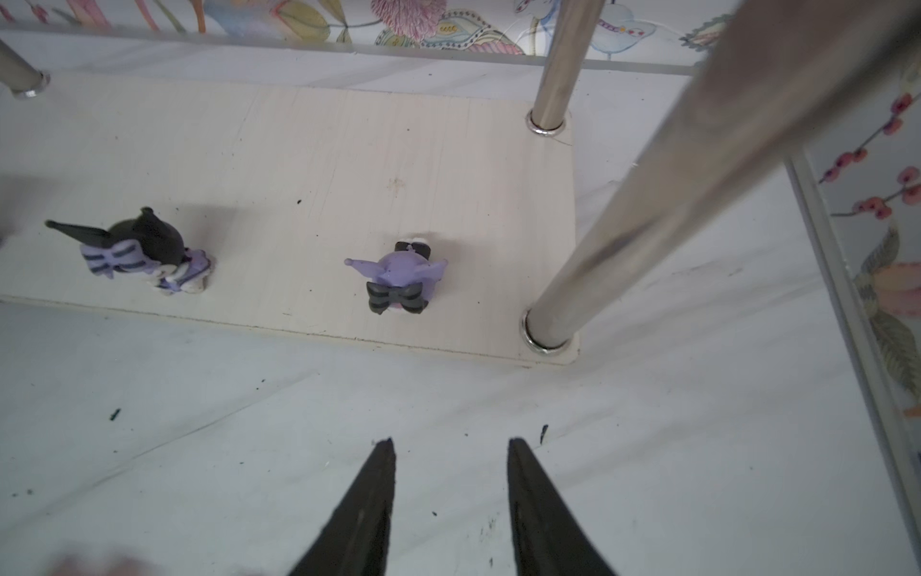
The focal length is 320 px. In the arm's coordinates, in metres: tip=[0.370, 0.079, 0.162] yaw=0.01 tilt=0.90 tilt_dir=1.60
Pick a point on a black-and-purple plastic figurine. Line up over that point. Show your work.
Black-and-purple plastic figurine: at (404, 277)
Spot straight below the gripper: (450, 441)
Error right in the image ≈ -0.022 m
Error up in the image ≈ 0.075 m
Image right, in the arm's axes = (cos(yaw), sin(yaw)) = (cos(0.01), sin(0.01)) = (1.000, 0.010)
Image up, in the arm's axes = (-sin(yaw), cos(yaw)) = (-0.010, 1.000)
Move = error right * image right + error up * image up = -0.022 * (1.000, 0.010) + 0.075 * (-0.010, 1.000) = (-0.023, 0.075) m
New position = tip + move = (0.370, 0.079) + (-0.023, 0.075) = (0.347, 0.154) m
Length of the move = sqrt((-0.023)^2 + 0.075^2) = 0.078 m
Lined up before moving (within 0.02 m)? 0.078 >= 0.02, so no
